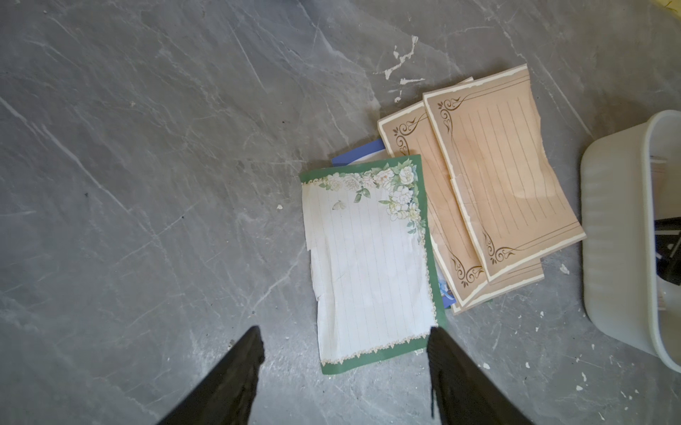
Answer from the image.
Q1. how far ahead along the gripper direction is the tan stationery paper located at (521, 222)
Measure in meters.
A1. Roughly 0.152 m.

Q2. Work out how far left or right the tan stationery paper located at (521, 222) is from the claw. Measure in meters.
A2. 0.187 m right.

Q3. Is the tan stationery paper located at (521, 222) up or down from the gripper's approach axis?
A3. Down.

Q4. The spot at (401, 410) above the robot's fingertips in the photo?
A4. No.

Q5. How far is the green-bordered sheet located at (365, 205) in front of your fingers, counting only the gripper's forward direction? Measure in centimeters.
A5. Roughly 13.7 cm.

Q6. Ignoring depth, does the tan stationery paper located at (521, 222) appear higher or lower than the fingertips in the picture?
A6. Higher.

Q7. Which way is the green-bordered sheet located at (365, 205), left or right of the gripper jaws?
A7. Right.

